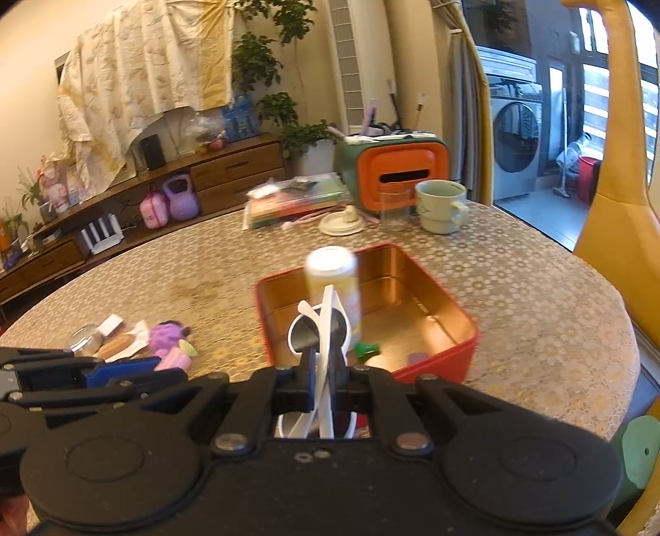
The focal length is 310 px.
Q1. how far away is the purple toy seen at (x=164, y=336) from the camera in this shot
Use centimetres. Leave out the unit.
A1. 32.2

Q2. How far does the camera sit from the spot at pixel (x=453, y=66)? Use centimetres. Leave out the unit.
A2. 106.2

Q3. nearer the camera? the red tin box seen at (x=437, y=363) or the spot at pixel (x=511, y=97)
A3. red tin box seen at (x=437, y=363)

Q4. Say the depth of the spot at pixel (x=453, y=93). Use centimetres. Leave out the unit.
A4. 113.7

